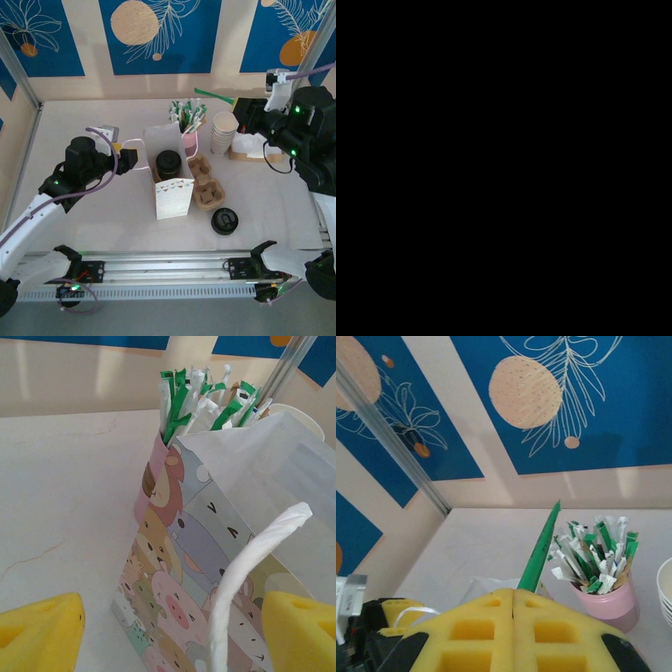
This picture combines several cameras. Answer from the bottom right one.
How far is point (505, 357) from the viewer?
0.567 metres

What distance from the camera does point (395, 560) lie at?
3.063 feet

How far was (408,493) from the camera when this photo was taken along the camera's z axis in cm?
98.1

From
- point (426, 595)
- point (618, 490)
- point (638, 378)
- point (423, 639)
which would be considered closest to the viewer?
point (423, 639)

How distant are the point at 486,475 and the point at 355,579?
56.3cm

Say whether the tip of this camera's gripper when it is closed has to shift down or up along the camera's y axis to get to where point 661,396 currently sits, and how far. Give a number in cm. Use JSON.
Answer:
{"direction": "up", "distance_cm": 23.4}

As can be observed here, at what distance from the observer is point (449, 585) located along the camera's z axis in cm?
79.6

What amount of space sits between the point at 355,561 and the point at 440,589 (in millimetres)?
269

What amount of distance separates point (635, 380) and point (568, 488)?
33.9cm

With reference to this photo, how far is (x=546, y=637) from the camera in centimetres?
7.2

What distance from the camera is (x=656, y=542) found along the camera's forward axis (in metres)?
0.618

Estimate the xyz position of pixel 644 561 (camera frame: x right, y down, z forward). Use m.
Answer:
(0.311, 0.127, 0.599)

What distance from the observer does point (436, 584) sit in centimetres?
82.3

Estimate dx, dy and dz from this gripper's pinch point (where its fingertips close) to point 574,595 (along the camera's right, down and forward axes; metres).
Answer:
(0.155, 0.172, 0.520)

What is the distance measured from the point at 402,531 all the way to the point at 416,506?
0.333ft

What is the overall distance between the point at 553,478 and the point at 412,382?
453 millimetres

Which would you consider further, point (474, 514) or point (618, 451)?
point (474, 514)

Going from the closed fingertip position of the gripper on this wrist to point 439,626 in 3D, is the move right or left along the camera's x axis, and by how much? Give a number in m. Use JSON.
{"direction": "left", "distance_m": 0.019}

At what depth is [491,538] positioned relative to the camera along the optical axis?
2.828 ft

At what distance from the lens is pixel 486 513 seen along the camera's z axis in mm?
962

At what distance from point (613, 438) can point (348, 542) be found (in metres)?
0.770

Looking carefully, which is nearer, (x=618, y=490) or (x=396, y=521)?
(x=618, y=490)

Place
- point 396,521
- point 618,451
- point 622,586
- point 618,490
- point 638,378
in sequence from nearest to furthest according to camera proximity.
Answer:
1. point 622,586
2. point 638,378
3. point 618,451
4. point 618,490
5. point 396,521

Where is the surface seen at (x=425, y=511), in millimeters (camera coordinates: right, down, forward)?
(-295, 28, 1049)

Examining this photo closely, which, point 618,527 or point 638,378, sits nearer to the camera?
point 618,527

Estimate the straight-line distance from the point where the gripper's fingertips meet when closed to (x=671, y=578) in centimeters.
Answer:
40.3

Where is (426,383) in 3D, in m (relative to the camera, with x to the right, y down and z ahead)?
(-0.196, -0.305, 0.700)
